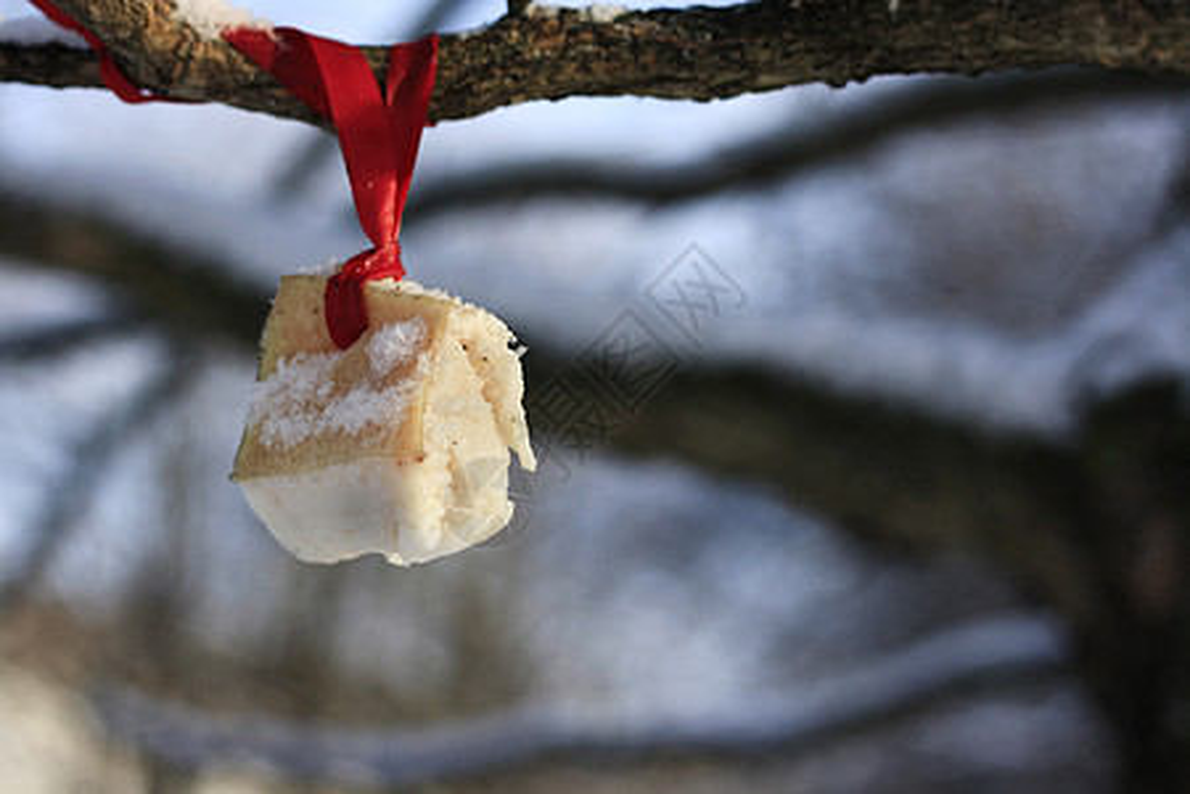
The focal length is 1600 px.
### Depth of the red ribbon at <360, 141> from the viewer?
11.5 in

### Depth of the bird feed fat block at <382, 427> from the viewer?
10.6 in

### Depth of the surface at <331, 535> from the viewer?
11.0 in

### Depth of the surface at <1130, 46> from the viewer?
12.1 in

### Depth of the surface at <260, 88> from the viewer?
12.1 in

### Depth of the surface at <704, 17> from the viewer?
12.4 in

